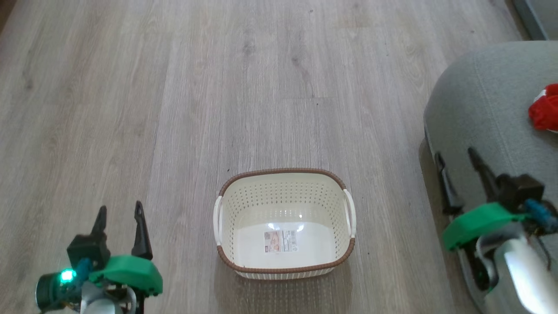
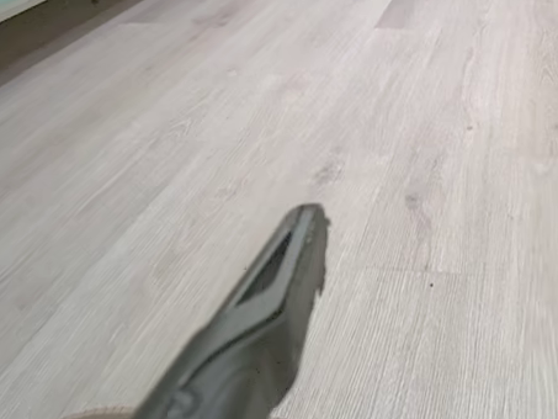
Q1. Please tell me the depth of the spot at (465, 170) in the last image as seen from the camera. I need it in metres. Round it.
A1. 1.0 metres

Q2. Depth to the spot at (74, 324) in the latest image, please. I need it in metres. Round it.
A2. 0.9 metres

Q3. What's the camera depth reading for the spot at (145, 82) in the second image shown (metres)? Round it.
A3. 1.6 metres

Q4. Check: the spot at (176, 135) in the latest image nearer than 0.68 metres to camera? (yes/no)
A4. no

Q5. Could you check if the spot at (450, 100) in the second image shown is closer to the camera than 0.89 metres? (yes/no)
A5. no

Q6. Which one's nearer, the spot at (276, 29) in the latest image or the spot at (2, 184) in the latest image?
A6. the spot at (2, 184) in the latest image

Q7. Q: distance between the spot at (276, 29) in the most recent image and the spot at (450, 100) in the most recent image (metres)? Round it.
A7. 0.7 metres

